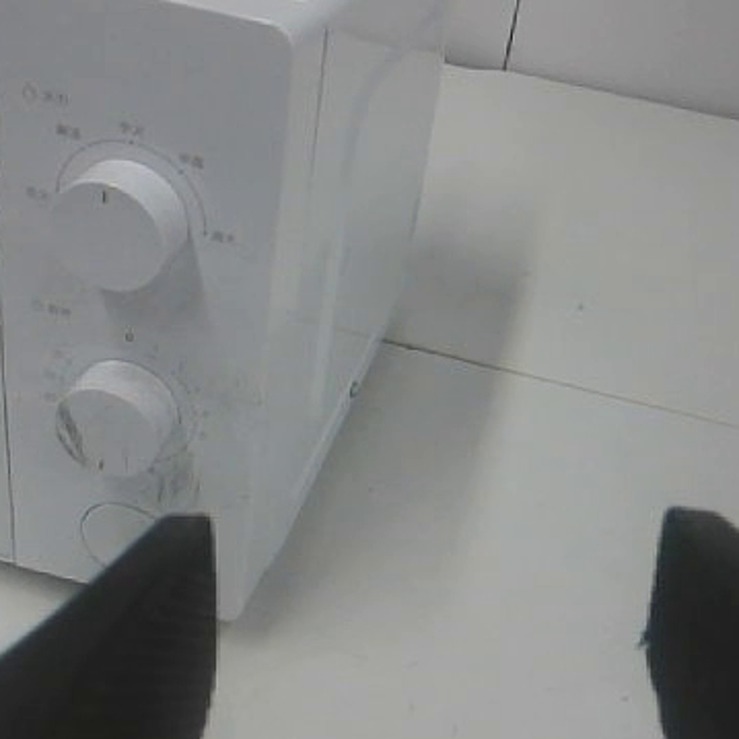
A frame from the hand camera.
In photo terms, if a rope tied to the knob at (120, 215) is pulled leftwards, does the knob move away from the centre or toward the centre?
Away from the centre
If an object sitting exactly at the photo's centre swapped places with the knob, which way would that object move, left or right?
Left
Should the camera pan left to bring the microwave at (108, 112) to the centre of the shot?
Yes
